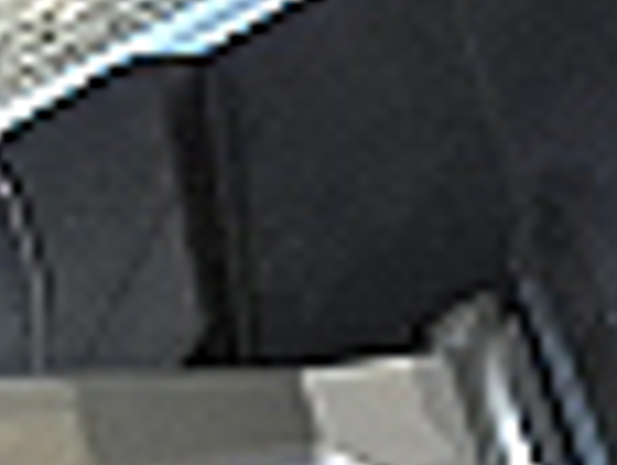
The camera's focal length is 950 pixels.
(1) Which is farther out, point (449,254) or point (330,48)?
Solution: point (330,48)
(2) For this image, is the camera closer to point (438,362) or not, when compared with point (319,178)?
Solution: yep
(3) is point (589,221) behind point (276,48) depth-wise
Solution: nope
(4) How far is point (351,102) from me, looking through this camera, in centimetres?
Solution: Around 56.1 centimeters.
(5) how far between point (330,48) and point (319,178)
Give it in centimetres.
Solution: Approximately 8.4 centimeters.
